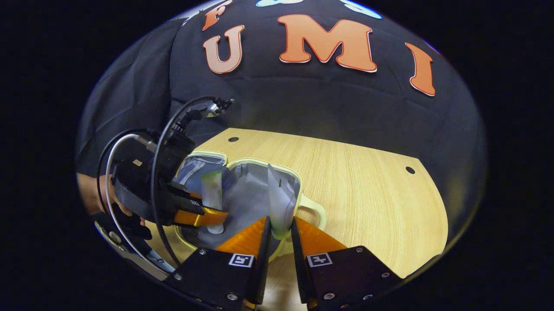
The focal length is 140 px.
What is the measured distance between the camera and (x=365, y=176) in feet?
1.300

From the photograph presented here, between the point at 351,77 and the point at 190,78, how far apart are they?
821 mm

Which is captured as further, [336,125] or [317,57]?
[336,125]

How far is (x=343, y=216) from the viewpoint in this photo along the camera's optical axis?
0.284 meters

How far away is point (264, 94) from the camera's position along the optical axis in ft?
1.782

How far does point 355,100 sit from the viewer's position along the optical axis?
423 millimetres

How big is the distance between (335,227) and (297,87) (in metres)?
0.546

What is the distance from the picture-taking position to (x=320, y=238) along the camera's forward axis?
0.095 meters

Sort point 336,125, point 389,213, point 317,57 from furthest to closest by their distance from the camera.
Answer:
point 336,125 → point 317,57 → point 389,213

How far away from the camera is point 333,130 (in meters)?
0.560

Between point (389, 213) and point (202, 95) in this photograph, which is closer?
point (389, 213)

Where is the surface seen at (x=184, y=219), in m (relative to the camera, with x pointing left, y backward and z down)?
(0.132, -0.143, 0.095)

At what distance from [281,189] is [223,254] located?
0.073 m

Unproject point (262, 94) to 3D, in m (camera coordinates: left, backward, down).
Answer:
(0.075, -0.547, -0.323)

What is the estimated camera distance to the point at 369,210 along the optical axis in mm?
285

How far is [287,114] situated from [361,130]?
1.091 ft

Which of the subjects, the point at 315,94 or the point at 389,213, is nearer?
the point at 389,213

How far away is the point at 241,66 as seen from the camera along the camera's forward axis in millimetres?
460

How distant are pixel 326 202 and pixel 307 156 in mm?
227

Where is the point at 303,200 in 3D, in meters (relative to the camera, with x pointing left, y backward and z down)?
(-0.054, -0.289, 0.103)

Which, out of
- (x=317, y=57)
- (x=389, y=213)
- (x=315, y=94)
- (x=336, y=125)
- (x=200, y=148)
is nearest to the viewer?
(x=389, y=213)

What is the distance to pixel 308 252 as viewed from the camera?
7.5cm

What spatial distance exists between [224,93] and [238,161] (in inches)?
18.34
